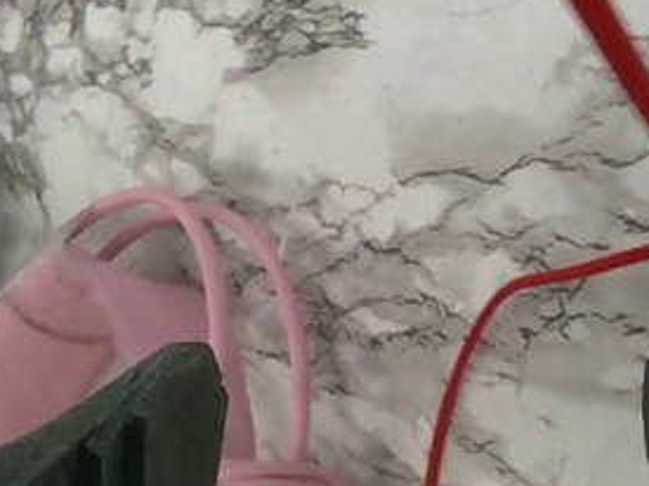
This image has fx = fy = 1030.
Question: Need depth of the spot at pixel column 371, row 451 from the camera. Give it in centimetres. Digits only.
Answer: 28.9

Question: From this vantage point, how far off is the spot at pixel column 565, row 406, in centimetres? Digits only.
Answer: 23.9

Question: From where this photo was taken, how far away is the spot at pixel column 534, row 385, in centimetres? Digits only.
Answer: 24.7

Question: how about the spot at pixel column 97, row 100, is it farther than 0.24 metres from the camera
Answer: yep

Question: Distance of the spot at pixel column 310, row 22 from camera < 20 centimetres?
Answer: nope

